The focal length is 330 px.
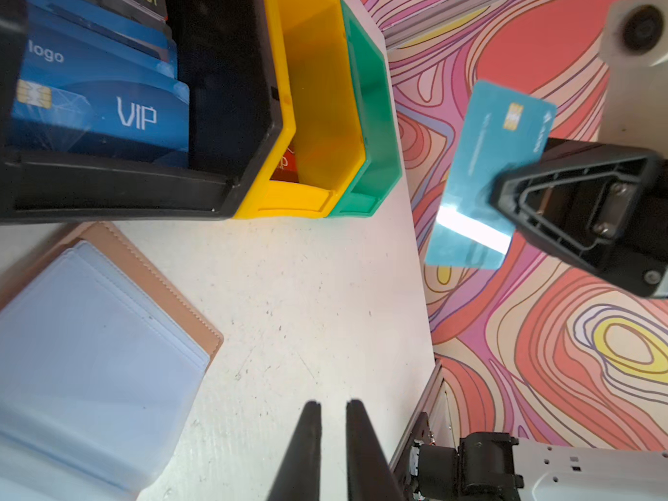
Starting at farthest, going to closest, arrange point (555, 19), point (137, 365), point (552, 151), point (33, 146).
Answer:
1. point (555, 19)
2. point (552, 151)
3. point (137, 365)
4. point (33, 146)

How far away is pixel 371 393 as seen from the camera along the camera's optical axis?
419 mm

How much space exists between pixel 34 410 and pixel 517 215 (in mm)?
228

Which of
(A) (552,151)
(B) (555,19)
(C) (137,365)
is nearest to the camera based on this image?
(C) (137,365)

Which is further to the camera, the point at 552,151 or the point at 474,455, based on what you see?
the point at 474,455

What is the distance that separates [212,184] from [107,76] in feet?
0.22

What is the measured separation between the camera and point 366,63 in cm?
37.8

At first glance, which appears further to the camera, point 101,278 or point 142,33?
point 142,33

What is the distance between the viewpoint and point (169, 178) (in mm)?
152

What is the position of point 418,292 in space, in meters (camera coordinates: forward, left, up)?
(0.677, -0.175, -0.080)

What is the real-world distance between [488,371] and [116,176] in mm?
785

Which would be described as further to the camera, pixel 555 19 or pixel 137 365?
pixel 555 19

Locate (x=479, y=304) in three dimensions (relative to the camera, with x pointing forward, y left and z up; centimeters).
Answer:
(72.6, -32.2, -11.0)

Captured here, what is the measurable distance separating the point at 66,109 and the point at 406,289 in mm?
545

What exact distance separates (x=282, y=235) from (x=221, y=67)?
142mm

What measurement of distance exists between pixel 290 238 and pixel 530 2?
729mm

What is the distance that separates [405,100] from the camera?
2.547 ft

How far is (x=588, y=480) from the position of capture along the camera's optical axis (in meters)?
0.37

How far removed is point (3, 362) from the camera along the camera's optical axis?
12.1cm

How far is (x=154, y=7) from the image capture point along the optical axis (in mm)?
180

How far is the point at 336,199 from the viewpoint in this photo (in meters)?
0.29

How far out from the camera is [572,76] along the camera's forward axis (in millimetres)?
623

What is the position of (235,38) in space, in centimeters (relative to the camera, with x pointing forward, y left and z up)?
(18.0, 5.6, 11.3)
